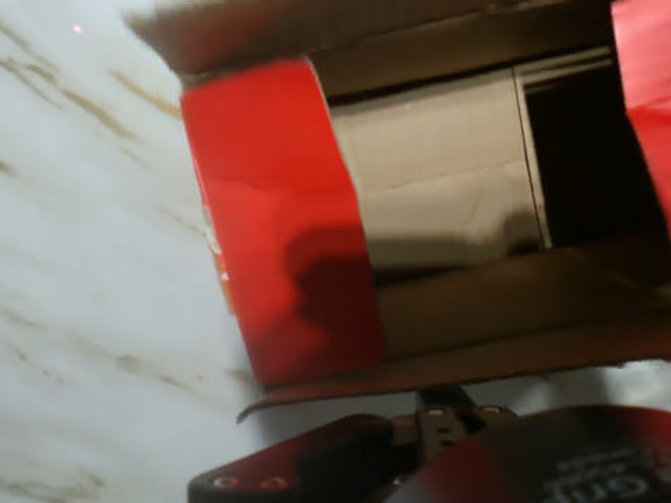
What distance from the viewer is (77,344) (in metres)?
0.40

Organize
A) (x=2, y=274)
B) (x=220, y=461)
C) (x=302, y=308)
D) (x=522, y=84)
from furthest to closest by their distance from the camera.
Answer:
(x=220, y=461), (x=2, y=274), (x=522, y=84), (x=302, y=308)

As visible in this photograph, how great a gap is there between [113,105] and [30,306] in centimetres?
13.6

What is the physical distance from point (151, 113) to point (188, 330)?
0.13 m

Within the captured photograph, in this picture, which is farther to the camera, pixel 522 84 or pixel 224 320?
pixel 224 320

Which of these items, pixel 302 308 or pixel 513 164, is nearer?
pixel 302 308

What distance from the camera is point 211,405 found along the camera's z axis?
1.338ft

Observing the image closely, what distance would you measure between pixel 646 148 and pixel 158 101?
0.26 meters

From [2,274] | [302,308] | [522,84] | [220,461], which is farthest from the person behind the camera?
[220,461]

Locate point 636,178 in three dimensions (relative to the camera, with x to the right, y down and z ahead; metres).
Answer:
(0.180, -0.044, 0.380)

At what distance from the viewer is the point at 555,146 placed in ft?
1.23

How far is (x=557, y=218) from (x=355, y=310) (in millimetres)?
195

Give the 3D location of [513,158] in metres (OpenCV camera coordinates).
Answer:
(0.106, -0.055, 0.376)

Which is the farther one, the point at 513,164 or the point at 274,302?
the point at 513,164

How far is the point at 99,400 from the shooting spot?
0.41 metres

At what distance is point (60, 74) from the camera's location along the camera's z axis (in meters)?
0.37

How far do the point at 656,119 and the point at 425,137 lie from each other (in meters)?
0.15

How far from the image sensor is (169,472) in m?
0.42

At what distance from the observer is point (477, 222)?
38.2 centimetres

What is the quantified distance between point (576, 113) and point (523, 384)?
0.17m

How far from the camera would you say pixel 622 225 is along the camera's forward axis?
15.16 inches

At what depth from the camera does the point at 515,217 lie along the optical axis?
38.2 centimetres

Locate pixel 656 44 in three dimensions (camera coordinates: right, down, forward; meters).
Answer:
(0.119, -0.077, 0.237)
